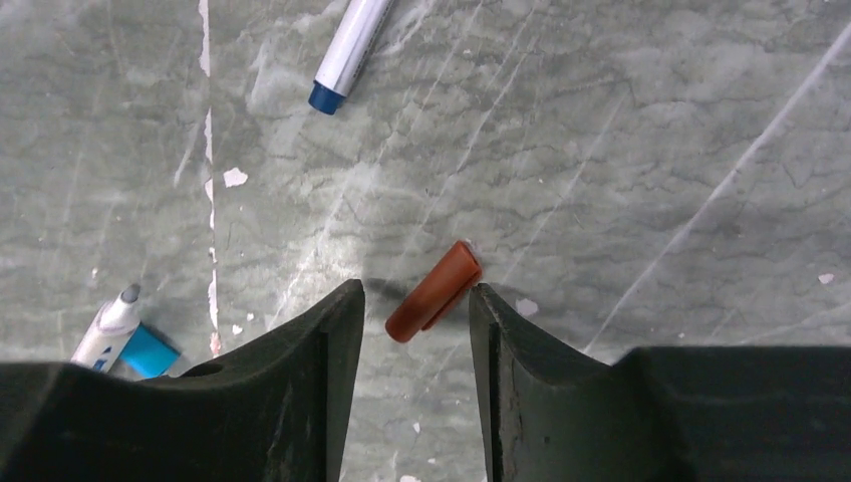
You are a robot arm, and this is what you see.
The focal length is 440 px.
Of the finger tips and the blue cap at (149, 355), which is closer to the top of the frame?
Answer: the finger tips
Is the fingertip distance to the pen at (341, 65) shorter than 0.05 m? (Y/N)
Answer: N
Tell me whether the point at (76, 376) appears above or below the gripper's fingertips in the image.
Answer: below
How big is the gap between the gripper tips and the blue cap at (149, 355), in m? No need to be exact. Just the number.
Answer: 0.11
